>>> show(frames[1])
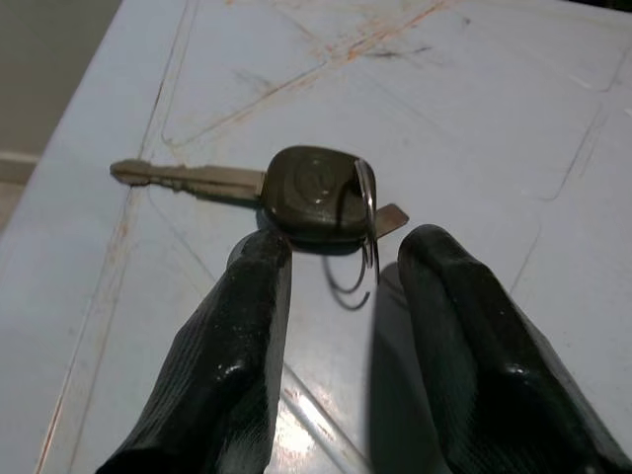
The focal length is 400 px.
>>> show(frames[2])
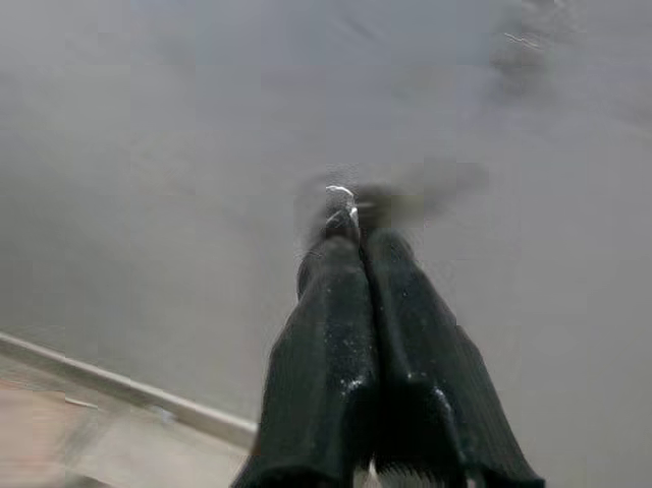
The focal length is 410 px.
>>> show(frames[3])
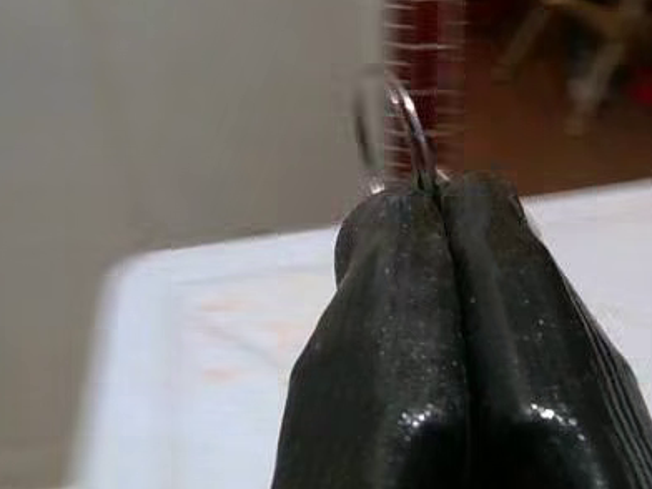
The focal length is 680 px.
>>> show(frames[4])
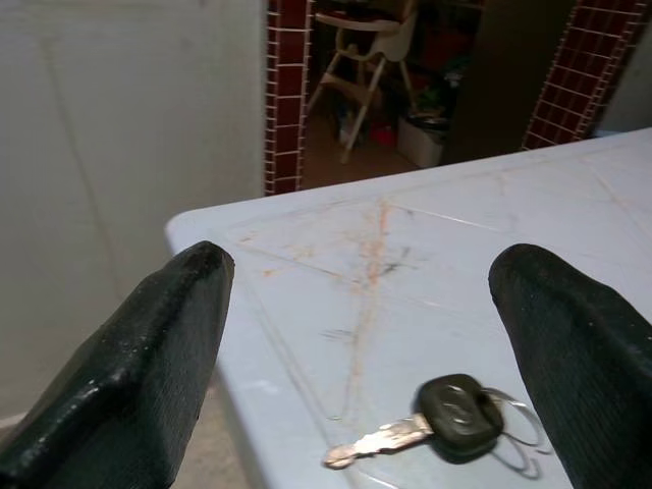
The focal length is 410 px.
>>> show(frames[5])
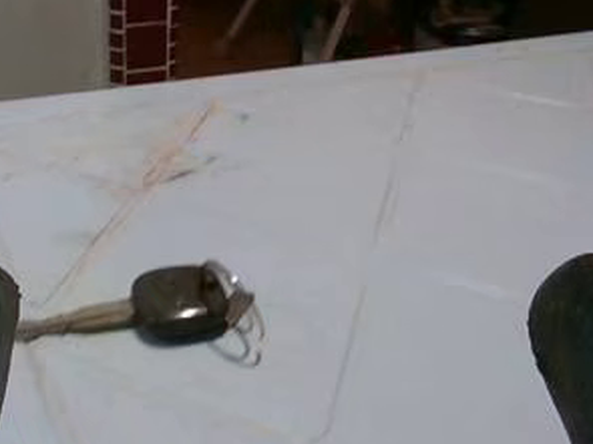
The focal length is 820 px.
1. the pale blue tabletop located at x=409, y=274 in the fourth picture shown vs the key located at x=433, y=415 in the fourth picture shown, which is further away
The pale blue tabletop.
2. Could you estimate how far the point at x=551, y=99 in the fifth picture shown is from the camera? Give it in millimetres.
519 millimetres.
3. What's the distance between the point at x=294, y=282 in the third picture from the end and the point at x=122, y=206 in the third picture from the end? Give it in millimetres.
524 millimetres.
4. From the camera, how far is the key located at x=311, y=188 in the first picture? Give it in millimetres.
114 millimetres.
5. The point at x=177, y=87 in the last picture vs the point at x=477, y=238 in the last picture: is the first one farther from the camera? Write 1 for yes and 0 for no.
1
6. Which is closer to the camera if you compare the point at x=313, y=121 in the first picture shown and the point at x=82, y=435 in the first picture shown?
The point at x=82, y=435 in the first picture shown.
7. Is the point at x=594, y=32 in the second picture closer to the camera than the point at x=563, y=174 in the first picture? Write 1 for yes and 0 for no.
0
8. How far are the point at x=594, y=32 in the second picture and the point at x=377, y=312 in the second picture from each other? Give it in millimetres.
460 millimetres.
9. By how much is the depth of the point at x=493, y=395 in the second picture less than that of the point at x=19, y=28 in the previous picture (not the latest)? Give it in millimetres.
446 millimetres.
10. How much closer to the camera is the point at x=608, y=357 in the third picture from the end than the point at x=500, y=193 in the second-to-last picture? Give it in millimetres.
324 millimetres.
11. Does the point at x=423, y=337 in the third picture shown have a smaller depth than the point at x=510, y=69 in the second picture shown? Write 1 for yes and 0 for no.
1
